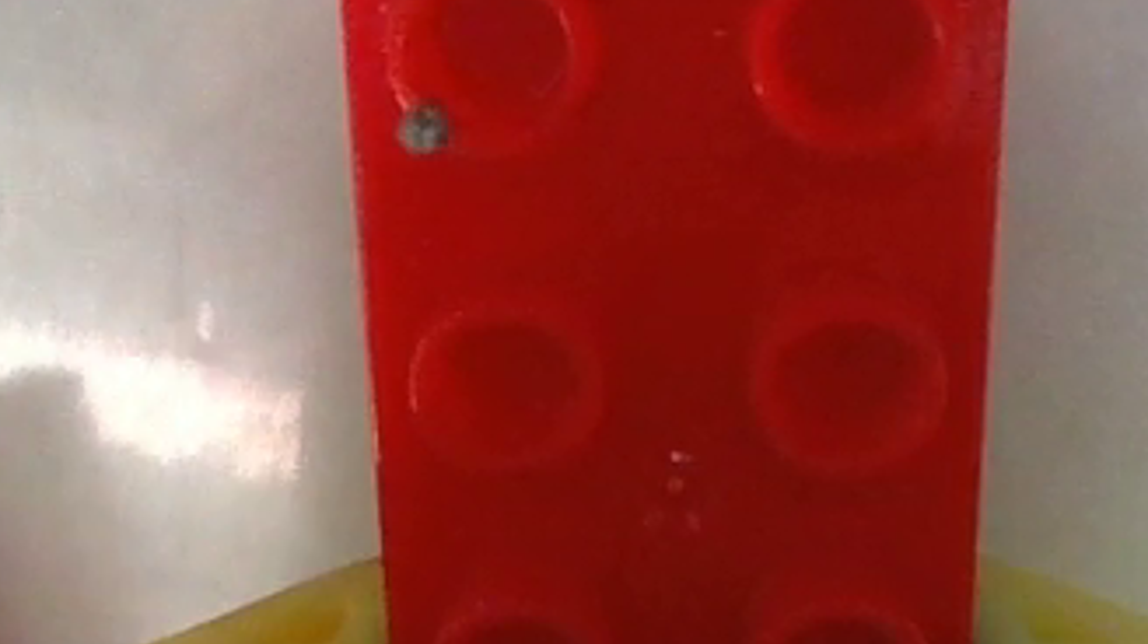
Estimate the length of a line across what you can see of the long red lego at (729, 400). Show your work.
Physical size ≈ 2.9 cm
Edge pixels: (376, 400), (981, 400)
Apparent size = 981 − 376 = 605 px
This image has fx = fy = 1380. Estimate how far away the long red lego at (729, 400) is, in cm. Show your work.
Depth = focal length × physical size ÷ apparent size = 1380 × 2.9 ÷ 605 = 6.6 cm
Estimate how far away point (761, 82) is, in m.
0.06
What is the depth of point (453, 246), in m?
0.07
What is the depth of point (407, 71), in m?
0.06
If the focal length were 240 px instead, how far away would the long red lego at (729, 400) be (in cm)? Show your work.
Depth = focal length × physical size ÷ apparent size = 240 × 2.9 ÷ 605 = 1.2 cm
